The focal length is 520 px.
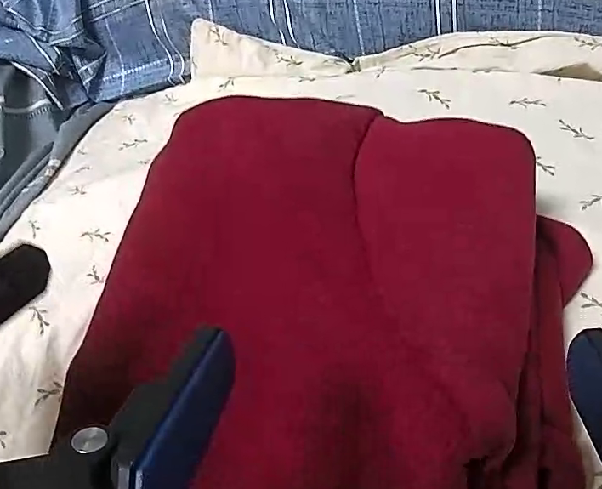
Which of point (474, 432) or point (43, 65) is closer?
point (474, 432)

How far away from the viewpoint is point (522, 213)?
19.5 centimetres

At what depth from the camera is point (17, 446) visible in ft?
0.774

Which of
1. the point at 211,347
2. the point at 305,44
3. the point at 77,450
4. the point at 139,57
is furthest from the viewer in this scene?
the point at 139,57

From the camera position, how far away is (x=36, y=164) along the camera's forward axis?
18.80 inches

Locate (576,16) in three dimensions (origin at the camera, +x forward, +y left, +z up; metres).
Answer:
(0.348, -0.217, 0.182)

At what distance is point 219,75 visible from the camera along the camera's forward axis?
18.18 inches

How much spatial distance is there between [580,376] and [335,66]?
0.394m

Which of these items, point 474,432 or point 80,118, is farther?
point 80,118

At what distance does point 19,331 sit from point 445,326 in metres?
0.254

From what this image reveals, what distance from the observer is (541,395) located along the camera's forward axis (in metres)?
0.167

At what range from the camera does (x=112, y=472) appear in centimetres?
7.6

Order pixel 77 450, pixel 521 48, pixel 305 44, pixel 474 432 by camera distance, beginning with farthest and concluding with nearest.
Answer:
pixel 305 44, pixel 521 48, pixel 474 432, pixel 77 450

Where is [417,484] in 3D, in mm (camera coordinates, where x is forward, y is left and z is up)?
(135, -30, -68)

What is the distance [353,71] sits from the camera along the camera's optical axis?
0.441m

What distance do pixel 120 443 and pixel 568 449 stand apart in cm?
15.2

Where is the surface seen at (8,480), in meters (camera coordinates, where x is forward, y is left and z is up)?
(0.075, 0.053, -0.042)

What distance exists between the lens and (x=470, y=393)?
0.146 metres

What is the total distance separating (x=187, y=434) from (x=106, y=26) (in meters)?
0.555

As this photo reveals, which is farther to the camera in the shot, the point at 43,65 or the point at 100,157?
the point at 43,65

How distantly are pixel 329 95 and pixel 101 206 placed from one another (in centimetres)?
19.1

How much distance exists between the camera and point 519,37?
371 mm

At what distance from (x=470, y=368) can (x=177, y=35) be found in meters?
0.466
